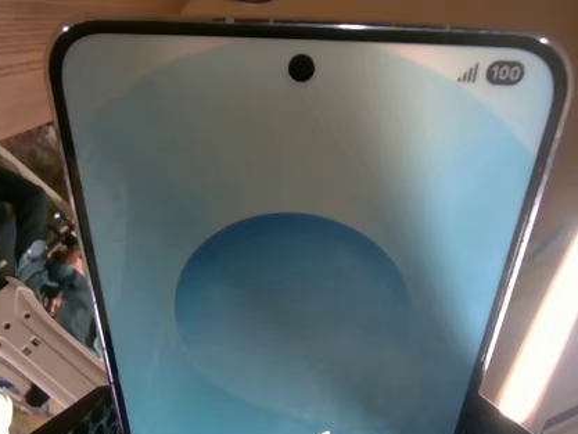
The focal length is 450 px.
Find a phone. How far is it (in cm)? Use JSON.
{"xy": [307, 160], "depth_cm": 6.7}
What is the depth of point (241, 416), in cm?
9.0
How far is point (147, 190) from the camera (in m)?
0.07
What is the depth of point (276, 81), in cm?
6.2
